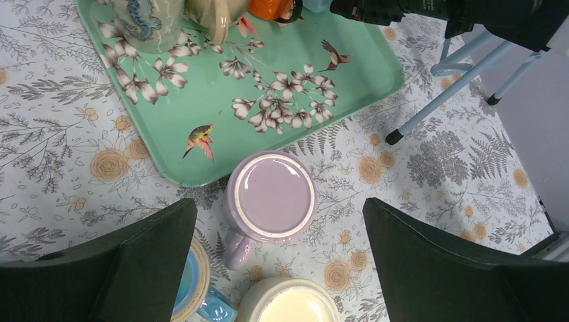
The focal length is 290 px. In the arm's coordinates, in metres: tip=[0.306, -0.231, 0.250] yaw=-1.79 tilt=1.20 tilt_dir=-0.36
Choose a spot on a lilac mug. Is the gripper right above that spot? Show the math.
Lilac mug: pixel (271, 187)
Spot straight below the gripper: (218, 230)
Error right in the picture ~ 0.042 m
Error up in the picture ~ 0.042 m
Picture right, in the arm's axes = (cos(yaw), sin(yaw)) = (cos(-1.79), sin(-1.79)) = (-0.217, -0.976)
Picture up, in the arm's axes = (-sin(yaw), cos(yaw)) = (0.976, -0.217)
Move = error right * picture right + error up * picture up = 0.042 * (-0.217, -0.976) + 0.042 * (0.976, -0.217) = (0.032, -0.050) m
Goal = tip + move = (0.306, -0.231) + (0.032, -0.050) = (0.338, -0.281) m
Distance to move = sqrt(0.032**2 + (-0.050)**2) = 0.059 m
Lined up (within 0.02 m)? 0.059 >= 0.02, so no
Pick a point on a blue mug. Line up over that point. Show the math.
Blue mug: pixel (198, 296)
Spot straight below the gripper: (218, 230)
Error right in the picture ~ -0.027 m
Error up in the picture ~ -0.061 m
Picture right, in the arm's axes = (cos(yaw), sin(yaw)) = (cos(-1.79), sin(-1.79)) = (-0.217, -0.976)
Picture up, in the arm's axes = (-sin(yaw), cos(yaw)) = (0.976, -0.217)
Move = error right * picture right + error up * picture up = -0.027 * (-0.217, -0.976) + (-0.061) * (0.976, -0.217) = (-0.054, 0.040) m
Goal = tip + move = (0.306, -0.231) + (-0.054, 0.040) = (0.252, -0.191) m
Distance to move = sqrt((-0.054)**2 + 0.040**2) = 0.067 m
Already lined up (within 0.02 m)? 0.067 >= 0.02, so no
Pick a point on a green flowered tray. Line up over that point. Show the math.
Green flowered tray: pixel (251, 80)
Spot straight below the gripper: (218, 230)
Error right in the picture ~ 0.031 m
Error up in the picture ~ 0.219 m
Picture right, in the arm's axes = (cos(yaw), sin(yaw)) = (cos(-1.79), sin(-1.79)) = (-0.217, -0.976)
Picture up, in the arm's axes = (-sin(yaw), cos(yaw)) = (0.976, -0.217)
Move = error right * picture right + error up * picture up = 0.031 * (-0.217, -0.976) + 0.219 * (0.976, -0.217) = (0.207, -0.078) m
Goal = tip + move = (0.306, -0.231) + (0.207, -0.078) = (0.513, -0.309) m
Distance to move = sqrt(0.207**2 + (-0.078)**2) = 0.221 m
Already lined up (within 0.02 m)? 0.221 >= 0.02, so no
